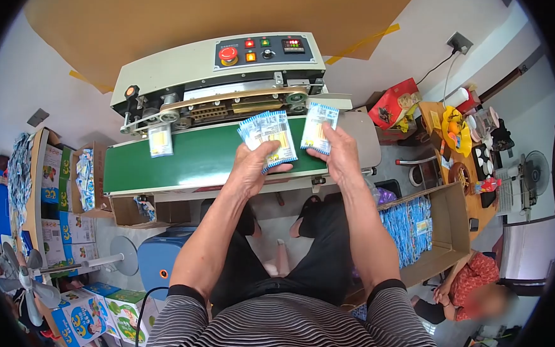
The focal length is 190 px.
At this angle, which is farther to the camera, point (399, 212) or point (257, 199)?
point (257, 199)

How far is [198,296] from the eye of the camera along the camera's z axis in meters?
0.27

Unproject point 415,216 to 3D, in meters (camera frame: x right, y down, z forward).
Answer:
(0.662, 0.210, 0.743)

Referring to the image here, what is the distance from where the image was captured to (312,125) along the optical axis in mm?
398

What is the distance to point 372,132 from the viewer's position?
1.513 feet

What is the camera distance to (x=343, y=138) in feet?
1.23

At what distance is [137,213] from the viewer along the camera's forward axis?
79.5cm

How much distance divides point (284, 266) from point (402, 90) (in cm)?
104.0

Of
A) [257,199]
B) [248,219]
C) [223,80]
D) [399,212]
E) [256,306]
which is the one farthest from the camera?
[257,199]

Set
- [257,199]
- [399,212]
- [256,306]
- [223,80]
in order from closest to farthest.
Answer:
[256,306] → [223,80] → [399,212] → [257,199]

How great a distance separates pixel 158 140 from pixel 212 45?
269mm

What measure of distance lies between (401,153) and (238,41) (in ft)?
4.22

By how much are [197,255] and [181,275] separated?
53 mm

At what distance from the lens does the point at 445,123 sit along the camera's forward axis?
593 millimetres

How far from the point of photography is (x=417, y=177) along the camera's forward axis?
113.7 centimetres

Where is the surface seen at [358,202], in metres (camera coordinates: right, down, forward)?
(0.153, 0.055, 0.344)

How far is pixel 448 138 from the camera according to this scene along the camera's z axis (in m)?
0.60

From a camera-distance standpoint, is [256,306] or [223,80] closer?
[256,306]

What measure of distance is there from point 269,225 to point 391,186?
685 mm

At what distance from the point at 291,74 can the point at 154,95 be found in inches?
13.08

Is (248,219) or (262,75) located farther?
(248,219)

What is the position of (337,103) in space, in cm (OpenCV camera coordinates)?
(15.2, -17.3, 44.5)

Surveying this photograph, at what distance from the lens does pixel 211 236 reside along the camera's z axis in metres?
0.31
